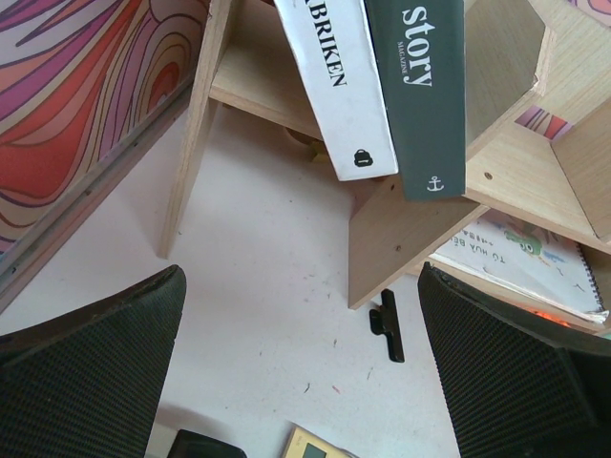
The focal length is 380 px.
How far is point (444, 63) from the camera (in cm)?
17.6
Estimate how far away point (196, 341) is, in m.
0.400
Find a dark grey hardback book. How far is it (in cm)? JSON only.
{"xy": [416, 33], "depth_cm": 16.6}
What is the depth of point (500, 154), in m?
0.364
